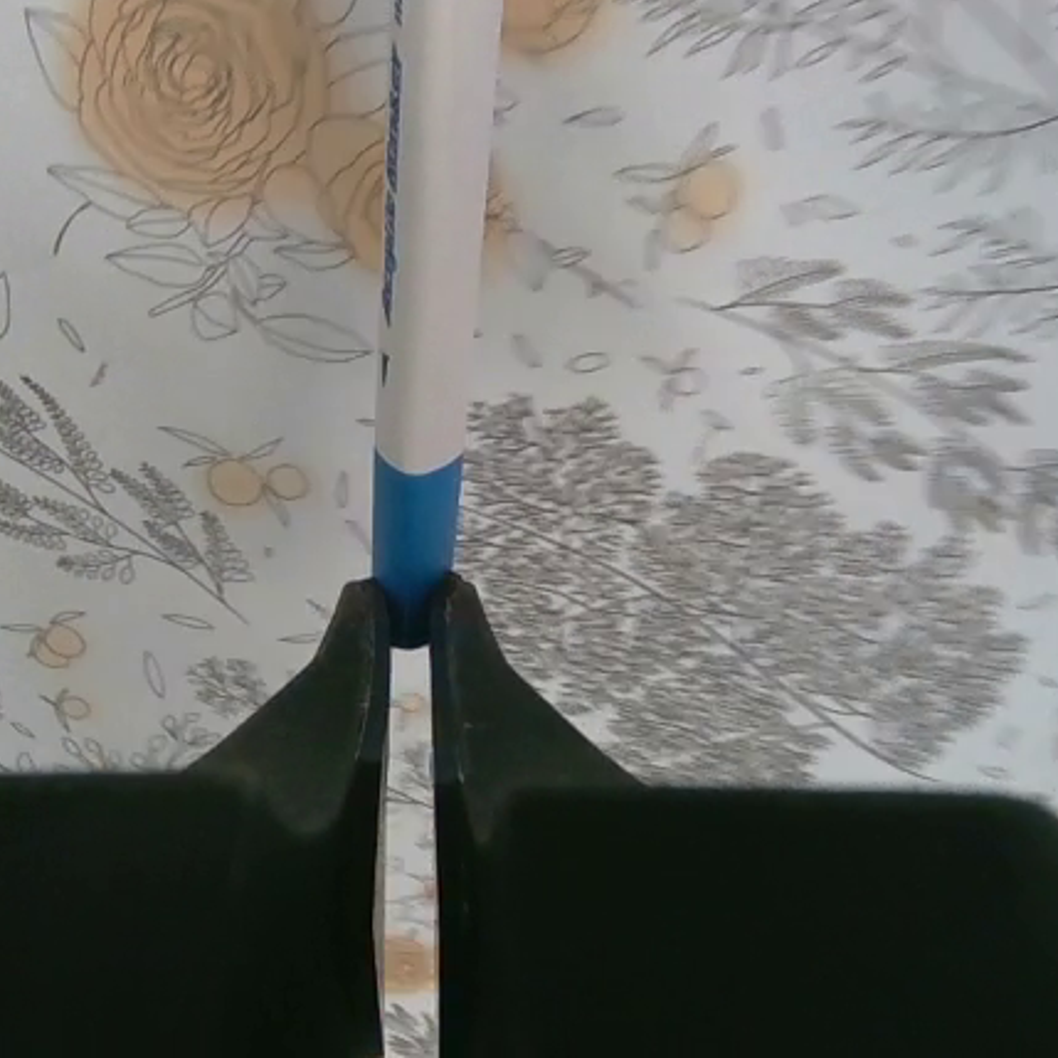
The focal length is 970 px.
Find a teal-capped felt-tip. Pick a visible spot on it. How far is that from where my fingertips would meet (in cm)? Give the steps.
Where the fingertips would meet: pixel (416, 601), depth ≈ 14.9 cm
Teal-capped felt-tip: pixel (415, 504), depth ≈ 13.4 cm
Forward = object depth - fingertip depth = 13.4 - 14.9 = -1.5 cm
Right of the fingertips ≈ 0.0 cm
Down from the fingertips ≈ -1.5 cm
Total distance = sqrt(forward^2 + right^2 + down^2) = sqrt((-1.5)^2 + 0.0^2 + (-1.5)^2) = 2.1 cm
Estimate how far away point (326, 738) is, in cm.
8.6
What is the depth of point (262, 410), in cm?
19.1
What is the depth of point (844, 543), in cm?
20.7
